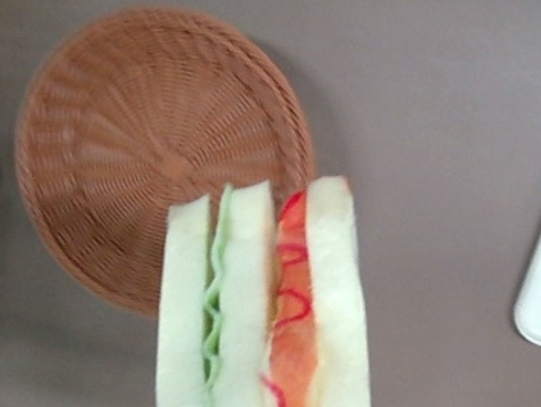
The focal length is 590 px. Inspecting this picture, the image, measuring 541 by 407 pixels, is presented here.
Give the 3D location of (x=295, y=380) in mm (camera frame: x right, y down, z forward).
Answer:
(5, 35, 114)

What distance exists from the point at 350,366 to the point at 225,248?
0.041 m

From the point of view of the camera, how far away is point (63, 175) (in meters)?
0.638

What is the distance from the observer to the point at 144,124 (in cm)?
62.7

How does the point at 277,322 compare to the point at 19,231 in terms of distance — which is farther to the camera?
the point at 19,231

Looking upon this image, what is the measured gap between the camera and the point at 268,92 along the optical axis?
569 mm

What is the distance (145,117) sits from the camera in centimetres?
62.6

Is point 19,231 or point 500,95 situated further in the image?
point 19,231

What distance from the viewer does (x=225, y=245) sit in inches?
5.50

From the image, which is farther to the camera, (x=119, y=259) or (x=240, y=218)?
(x=119, y=259)

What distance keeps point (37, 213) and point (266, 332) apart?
0.546m

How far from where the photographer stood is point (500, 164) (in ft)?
1.880

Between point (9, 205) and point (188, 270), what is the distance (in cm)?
60.5

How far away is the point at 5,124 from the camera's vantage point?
0.674 metres

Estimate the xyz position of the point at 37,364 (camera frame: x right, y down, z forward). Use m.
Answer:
(-0.265, 0.186, 0.702)

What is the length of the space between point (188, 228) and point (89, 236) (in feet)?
1.698

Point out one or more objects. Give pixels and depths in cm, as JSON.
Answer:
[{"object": "sandwich", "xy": [265, 390], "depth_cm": 11.4}]

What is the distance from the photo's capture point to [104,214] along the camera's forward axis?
643mm
